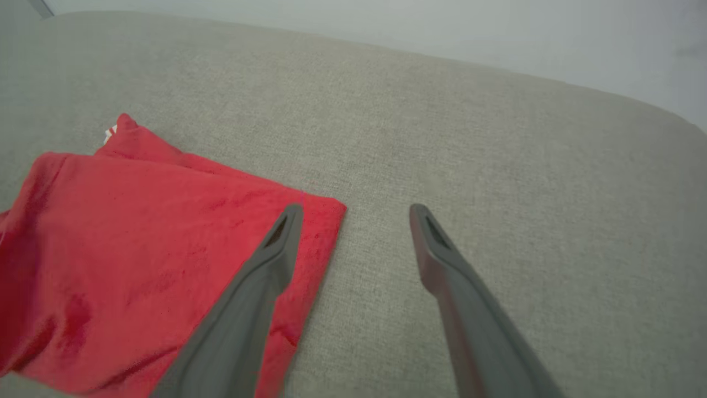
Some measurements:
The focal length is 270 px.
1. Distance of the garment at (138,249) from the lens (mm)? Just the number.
169
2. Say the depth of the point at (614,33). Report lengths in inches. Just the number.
16.0
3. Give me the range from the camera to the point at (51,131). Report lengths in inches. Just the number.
10.1
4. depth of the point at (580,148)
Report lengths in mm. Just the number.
264
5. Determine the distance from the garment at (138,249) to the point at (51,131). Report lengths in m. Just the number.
0.214
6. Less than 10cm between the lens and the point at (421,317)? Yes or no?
no
